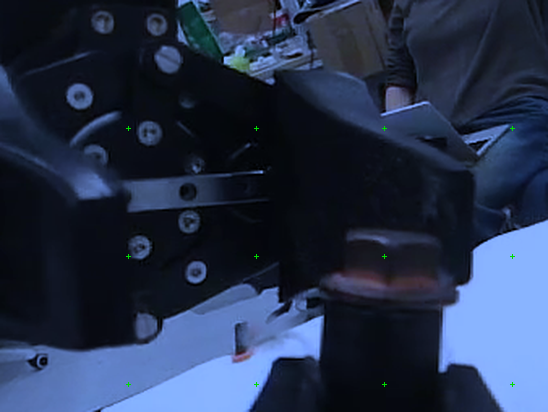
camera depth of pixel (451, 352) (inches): 22.0
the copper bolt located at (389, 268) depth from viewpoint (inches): 4.2
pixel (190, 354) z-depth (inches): 101.7
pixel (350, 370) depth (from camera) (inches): 4.1
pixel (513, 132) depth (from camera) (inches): 63.2
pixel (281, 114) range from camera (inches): 7.0
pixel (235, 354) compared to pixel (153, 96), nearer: pixel (153, 96)
